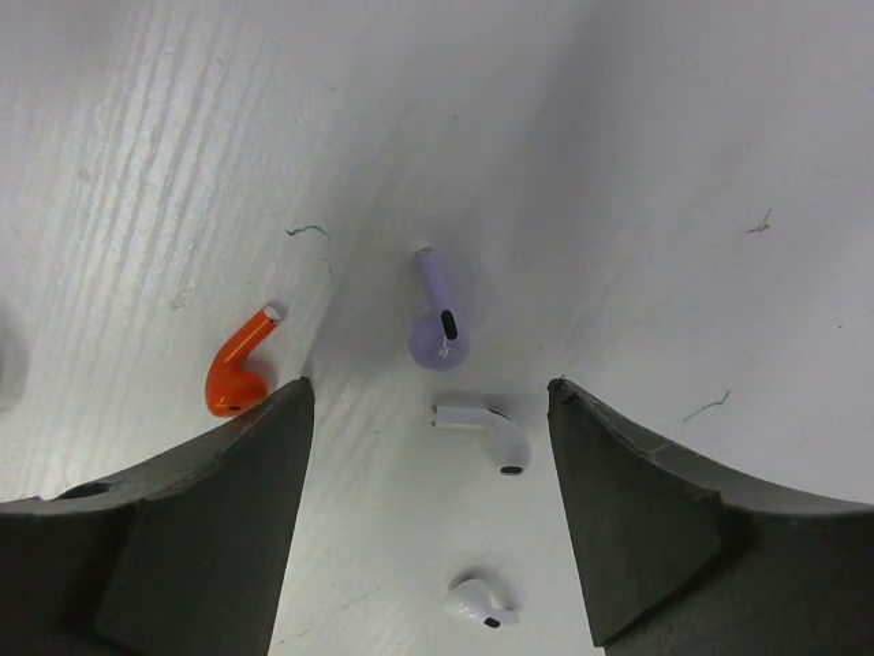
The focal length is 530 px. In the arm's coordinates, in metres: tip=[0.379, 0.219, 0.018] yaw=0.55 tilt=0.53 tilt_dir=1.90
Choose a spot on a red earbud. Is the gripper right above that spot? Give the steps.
Red earbud: at (235, 388)
Going straight down, the gripper lands at: (427, 379)
Offset right in the image ≈ -0.053 m
Offset up in the image ≈ 0.004 m
Image right, in the arm's axes = (cos(yaw), sin(yaw)) = (cos(0.55), sin(0.55)) = (0.853, 0.523)
Image up, in the arm's axes = (-sin(yaw), cos(yaw)) = (-0.523, 0.853)
Move = offset right * image right + offset up * image up = -0.053 * (0.853, 0.523) + 0.004 * (-0.523, 0.853) = (-0.047, -0.024) m
Target = tip + move = (0.379, 0.219) + (-0.047, -0.024) = (0.332, 0.195) m
Length of the move = sqrt((-0.047)^2 + (-0.024)^2) = 0.053 m
Lined up (within 0.02 m)? 0.053 >= 0.02, so no
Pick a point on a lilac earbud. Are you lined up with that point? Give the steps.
Lilac earbud: at (439, 342)
Going straight down, the gripper lands at: (427, 379)
Offset right in the image ≈ 0.002 m
Offset up in the image ≈ 0.016 m
Image right, in the arm's axes = (cos(yaw), sin(yaw)) = (cos(0.55), sin(0.55)) = (0.853, 0.523)
Image up, in the arm's axes = (-sin(yaw), cos(yaw)) = (-0.523, 0.853)
Move = offset right * image right + offset up * image up = 0.002 * (0.853, 0.523) + 0.016 * (-0.523, 0.853) = (-0.007, 0.015) m
Target = tip + move = (0.379, 0.219) + (-0.007, 0.015) = (0.372, 0.234) m
Length of the move = sqrt((-0.007)^2 + 0.015^2) = 0.017 m
Lined up (within 0.02 m)? 0.017 < 0.02, so yes
